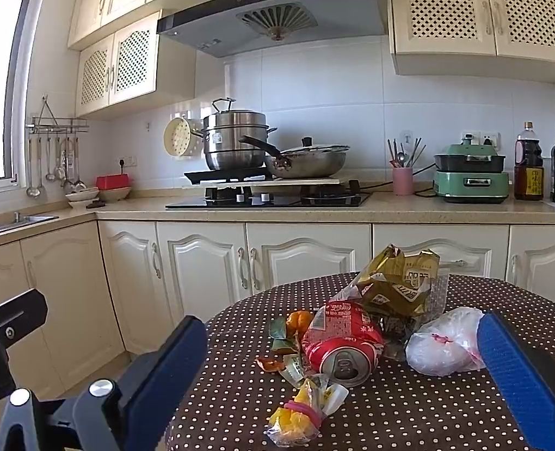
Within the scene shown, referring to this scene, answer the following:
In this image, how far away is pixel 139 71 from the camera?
150.8 cm

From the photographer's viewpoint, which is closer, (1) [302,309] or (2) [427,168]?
(1) [302,309]

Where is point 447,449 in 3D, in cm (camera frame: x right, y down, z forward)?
(12.8, 18.6, 20.3)

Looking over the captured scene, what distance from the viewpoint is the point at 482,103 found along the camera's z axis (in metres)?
1.197

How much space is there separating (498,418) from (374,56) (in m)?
1.500

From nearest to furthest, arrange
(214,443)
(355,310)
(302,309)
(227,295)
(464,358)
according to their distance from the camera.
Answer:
(214,443), (464,358), (355,310), (302,309), (227,295)

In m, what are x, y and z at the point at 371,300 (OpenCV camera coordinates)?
(0.113, 0.091, 0.390)

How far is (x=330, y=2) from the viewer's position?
1.026 metres

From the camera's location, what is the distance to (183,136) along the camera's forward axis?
1.784 meters

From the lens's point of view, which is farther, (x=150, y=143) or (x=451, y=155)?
(x=150, y=143)

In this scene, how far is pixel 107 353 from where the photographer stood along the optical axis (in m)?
1.423

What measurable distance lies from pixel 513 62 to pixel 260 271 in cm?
121.5

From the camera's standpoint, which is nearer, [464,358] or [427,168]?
[464,358]

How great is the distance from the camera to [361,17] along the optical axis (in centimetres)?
114.1

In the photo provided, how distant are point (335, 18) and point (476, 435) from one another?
4.642ft

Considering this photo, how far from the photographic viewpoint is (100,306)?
1425mm

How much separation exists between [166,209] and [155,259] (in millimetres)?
212

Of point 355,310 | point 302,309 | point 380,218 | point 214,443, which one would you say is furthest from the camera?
point 380,218

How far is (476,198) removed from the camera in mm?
916

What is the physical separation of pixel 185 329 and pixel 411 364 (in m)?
0.284

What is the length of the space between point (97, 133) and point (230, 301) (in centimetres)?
155.2

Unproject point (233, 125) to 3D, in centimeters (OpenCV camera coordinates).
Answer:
(-18.9, -40.0, 132.2)

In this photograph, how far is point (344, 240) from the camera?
97.5cm
